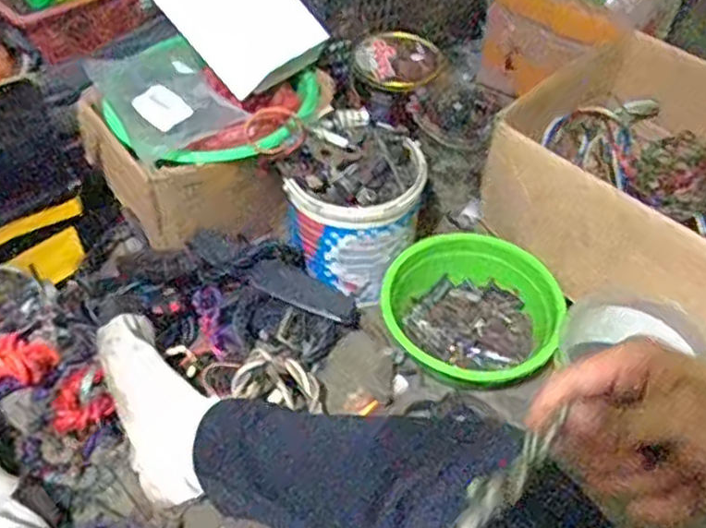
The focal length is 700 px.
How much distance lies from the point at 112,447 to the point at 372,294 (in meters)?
0.365

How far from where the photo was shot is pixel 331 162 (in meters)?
0.840

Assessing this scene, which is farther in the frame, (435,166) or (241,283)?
(435,166)

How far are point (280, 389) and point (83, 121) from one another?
0.459 meters

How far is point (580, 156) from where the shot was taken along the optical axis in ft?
3.515

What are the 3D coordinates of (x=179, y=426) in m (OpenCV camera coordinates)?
(-0.189, 0.178, 0.772)

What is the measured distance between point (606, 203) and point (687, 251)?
103mm

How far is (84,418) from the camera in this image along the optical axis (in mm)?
802

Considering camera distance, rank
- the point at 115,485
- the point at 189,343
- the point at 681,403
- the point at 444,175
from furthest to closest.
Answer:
the point at 444,175, the point at 189,343, the point at 115,485, the point at 681,403

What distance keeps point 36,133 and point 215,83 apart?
0.228 m

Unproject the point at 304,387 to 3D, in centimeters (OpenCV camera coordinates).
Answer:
(-5.7, 14.6, 83.6)

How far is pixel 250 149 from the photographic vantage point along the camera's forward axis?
854 millimetres

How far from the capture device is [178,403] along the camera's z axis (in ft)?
2.572

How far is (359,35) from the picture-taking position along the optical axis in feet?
3.639

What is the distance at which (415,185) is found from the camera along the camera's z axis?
0.829 meters

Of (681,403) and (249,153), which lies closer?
(681,403)

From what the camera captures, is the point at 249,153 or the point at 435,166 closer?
the point at 249,153

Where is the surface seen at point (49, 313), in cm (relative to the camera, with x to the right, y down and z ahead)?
(-38.7, 6.3, 89.7)

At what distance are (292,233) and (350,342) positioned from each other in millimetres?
161

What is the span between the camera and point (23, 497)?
713 mm

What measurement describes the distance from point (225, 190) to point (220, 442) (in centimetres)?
31.2

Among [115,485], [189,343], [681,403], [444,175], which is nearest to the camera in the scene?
[681,403]

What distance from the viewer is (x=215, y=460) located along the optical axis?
731mm
